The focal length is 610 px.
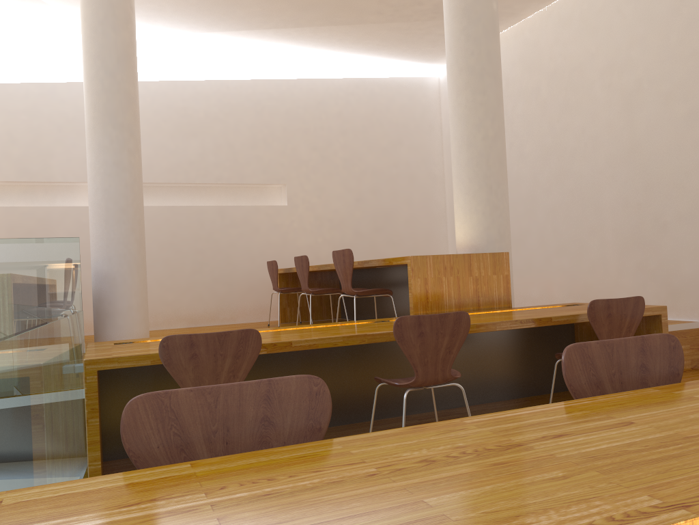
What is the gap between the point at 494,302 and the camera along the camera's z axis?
407 centimetres

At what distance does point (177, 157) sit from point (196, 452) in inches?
245

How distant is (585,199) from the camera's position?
230 inches

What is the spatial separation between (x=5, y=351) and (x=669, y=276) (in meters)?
4.97

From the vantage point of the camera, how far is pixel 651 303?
5191 mm

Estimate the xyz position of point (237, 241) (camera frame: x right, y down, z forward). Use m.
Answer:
(-1.31, -0.24, 7.11)

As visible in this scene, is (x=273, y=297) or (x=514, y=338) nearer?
(x=514, y=338)

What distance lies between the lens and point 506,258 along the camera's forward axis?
4.12 meters

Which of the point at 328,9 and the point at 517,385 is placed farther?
the point at 328,9

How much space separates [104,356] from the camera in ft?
8.08

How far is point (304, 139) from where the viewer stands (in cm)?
746

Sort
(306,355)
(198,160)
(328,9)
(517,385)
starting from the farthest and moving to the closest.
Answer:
1. (198,160)
2. (328,9)
3. (517,385)
4. (306,355)

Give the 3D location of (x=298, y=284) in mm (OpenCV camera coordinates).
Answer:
(-573, 250, 6826)

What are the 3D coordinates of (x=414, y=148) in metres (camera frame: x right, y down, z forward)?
(0.87, -1.51, 8.05)

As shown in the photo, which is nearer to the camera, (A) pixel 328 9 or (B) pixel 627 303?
(B) pixel 627 303

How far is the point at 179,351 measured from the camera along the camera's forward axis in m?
2.26

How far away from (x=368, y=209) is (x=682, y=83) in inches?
152

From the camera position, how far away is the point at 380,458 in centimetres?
93

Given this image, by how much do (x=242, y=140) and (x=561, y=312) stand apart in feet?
15.7

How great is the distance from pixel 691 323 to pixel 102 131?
4.89 metres

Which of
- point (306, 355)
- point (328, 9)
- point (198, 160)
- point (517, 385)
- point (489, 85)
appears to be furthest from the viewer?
point (198, 160)

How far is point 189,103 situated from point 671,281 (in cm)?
529

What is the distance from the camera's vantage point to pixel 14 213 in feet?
20.5
